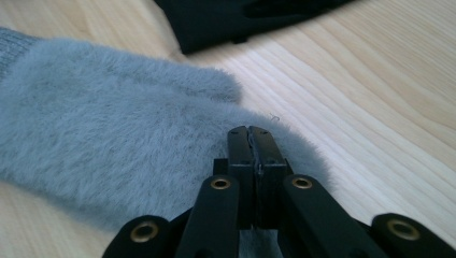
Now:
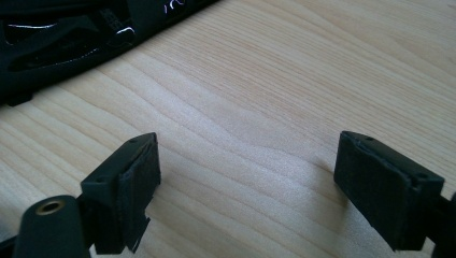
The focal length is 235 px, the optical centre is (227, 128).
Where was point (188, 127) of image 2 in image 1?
[376, 93]
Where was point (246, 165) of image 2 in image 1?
[425, 135]
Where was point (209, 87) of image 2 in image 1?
[394, 63]
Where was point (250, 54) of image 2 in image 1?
[434, 39]
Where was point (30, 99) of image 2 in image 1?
[245, 41]
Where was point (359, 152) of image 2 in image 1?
on the gripper
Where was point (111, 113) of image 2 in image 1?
[311, 67]
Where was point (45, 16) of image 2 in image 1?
out of view
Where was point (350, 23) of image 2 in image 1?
out of view
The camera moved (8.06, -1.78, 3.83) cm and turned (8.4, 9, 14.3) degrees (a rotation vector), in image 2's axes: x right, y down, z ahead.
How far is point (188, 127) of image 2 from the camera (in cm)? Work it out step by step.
Same point in image 1: (376, 93)
Lens distortion: small
Without the rotation = (376, 93) rotated by (-8.4, -9, -14.3) degrees = (319, 101)
Shift in x = 319 - 188 = 131 px
Pixels from centre = 319 - 227 = 92 px
Depth = (focal length * move right - pixels from centre * move ahead) / shift = (235 * 8.06 - 92 * 3.83) / 131 = (1894.1 - 352.36) / 131 = 1541.74 / 131 = 11.8 cm
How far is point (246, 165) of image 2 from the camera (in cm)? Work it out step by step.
Same point in image 1: (425, 135)
Lens distortion: small
Without the rotation = (425, 135) rotated by (-8.4, -9, -14.3) degrees = (369, 127)
Shift in x = 369 - 246 = 123 px
Pixels from centre = 369 - 227 = 142 px
Depth = (focal length * move right - pixels from centre * move ahead) / shift = (235 * 8.06 - 142 * 3.83) / 123 = (1894.1 - 543.86) / 123 = 1350.24 / 123 = 11.0 cm
